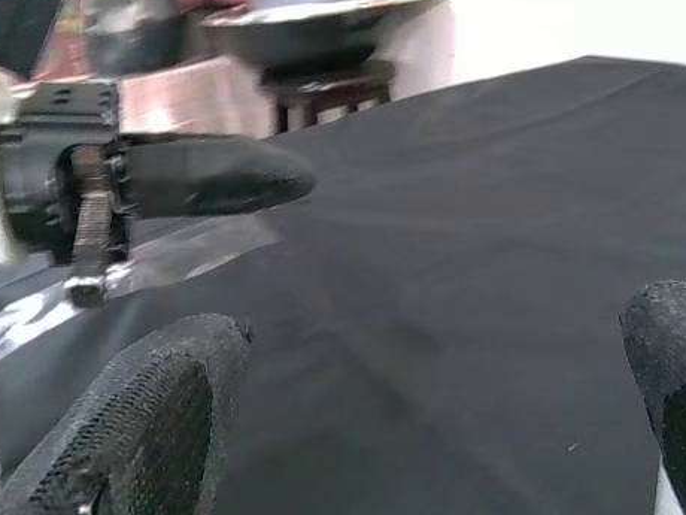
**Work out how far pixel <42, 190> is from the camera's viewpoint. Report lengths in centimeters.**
~21.7cm

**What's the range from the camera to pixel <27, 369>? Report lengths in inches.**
~12.1in

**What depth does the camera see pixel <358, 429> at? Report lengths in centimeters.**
~24.0cm

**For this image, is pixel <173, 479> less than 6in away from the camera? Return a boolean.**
True

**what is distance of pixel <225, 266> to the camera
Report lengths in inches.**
~14.5in

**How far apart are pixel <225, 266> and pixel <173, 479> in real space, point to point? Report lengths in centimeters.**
~29.8cm

